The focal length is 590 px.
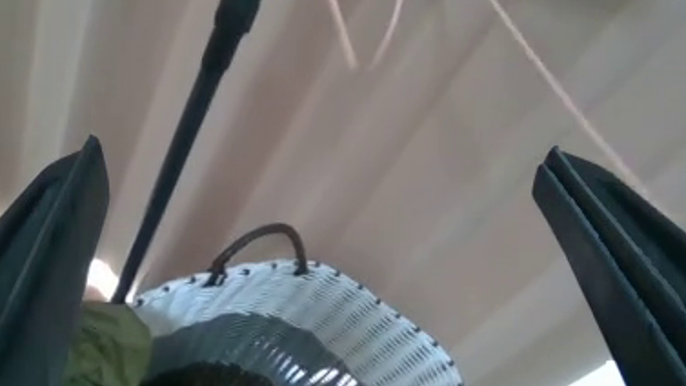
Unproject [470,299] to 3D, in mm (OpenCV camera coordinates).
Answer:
(216, 183, 1039)

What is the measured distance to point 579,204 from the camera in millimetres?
177

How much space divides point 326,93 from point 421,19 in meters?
0.158

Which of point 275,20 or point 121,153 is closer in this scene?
point 275,20

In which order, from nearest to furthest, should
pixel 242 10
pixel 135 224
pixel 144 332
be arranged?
1. pixel 242 10
2. pixel 144 332
3. pixel 135 224

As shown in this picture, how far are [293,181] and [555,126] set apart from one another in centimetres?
36.8

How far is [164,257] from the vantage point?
40.87 inches

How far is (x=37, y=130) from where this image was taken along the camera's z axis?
0.873m

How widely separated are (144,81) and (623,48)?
1.990 ft

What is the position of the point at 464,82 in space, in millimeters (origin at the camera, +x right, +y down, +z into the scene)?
(151, -137, 757)

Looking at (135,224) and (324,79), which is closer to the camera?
(324,79)

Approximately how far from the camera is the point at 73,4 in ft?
2.347

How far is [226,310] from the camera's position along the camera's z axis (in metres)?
0.834

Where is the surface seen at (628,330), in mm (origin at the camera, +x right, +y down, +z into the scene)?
(67, 33, 147)

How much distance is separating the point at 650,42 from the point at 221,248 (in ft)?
2.273

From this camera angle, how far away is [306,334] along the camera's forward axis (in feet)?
3.078

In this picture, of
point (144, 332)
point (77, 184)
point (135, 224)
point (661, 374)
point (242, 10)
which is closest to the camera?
point (661, 374)

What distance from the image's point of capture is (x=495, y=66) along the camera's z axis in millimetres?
737

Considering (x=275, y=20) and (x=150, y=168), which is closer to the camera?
(x=275, y=20)

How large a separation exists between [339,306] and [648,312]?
76.0 centimetres

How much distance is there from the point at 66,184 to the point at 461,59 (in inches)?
25.00

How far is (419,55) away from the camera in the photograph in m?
0.734

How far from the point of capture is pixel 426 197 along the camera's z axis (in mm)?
894
